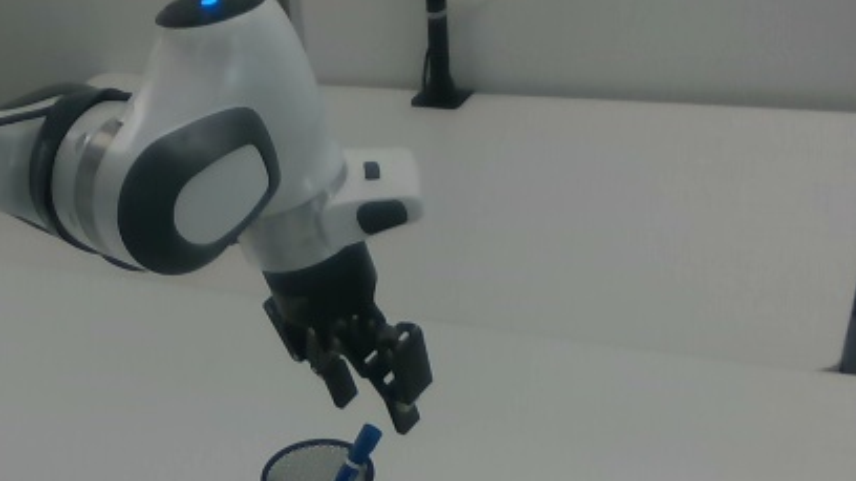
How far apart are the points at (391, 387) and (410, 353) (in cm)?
4.5
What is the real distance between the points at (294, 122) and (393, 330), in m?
0.17
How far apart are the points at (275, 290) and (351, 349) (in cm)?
7.3
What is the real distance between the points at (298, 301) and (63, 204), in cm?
18.2
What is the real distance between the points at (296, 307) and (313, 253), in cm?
5.3
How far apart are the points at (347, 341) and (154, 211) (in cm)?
22.4
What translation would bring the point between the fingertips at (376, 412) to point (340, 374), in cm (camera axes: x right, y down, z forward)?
-2.7, -2.9, 0.8
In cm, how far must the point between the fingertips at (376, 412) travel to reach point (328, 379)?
4.5
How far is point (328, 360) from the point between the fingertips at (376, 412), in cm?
5.5
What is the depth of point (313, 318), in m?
0.87
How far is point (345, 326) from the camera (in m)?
0.90
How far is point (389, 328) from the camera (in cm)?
88.1
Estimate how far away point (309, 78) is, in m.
0.79
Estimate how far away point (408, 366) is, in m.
0.88
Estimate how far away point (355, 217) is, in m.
0.82
